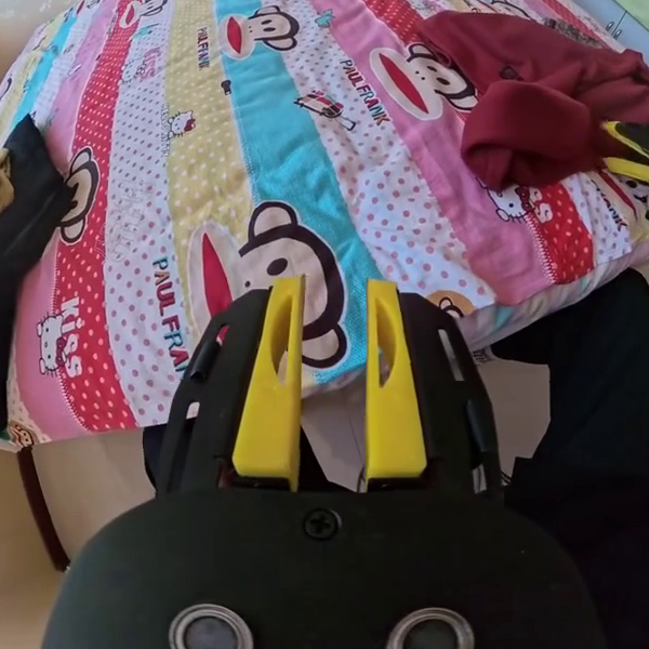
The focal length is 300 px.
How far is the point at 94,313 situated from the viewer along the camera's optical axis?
374 mm

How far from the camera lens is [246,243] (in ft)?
1.258

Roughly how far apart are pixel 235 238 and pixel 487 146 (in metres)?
0.360

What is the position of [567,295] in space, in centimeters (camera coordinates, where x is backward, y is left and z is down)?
(-39.1, -38.5, -3.5)

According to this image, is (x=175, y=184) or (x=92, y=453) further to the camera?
(x=92, y=453)

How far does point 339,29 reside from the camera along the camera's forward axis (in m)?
0.469

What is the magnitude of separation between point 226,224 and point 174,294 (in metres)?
0.118

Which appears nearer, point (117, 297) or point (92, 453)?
point (117, 297)

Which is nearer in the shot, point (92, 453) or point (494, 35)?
point (494, 35)

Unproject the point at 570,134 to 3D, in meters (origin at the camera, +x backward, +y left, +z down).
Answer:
(-0.294, -0.359, -0.263)

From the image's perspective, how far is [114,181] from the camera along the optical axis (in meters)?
0.419

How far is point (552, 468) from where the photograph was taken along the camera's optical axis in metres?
0.397

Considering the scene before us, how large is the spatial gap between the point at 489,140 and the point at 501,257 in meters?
0.155

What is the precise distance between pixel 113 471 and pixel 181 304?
1.176 metres

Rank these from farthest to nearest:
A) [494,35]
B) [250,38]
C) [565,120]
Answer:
1. [250,38]
2. [494,35]
3. [565,120]

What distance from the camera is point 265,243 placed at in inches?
15.01

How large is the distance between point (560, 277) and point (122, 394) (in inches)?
24.76

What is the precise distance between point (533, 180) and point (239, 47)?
0.640 metres

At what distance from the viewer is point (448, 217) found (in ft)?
1.207

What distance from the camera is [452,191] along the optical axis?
37.7 cm

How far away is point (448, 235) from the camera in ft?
1.184

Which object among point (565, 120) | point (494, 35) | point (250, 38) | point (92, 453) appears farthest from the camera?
point (92, 453)

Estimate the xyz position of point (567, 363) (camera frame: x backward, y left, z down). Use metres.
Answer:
(-0.444, -0.433, 0.084)
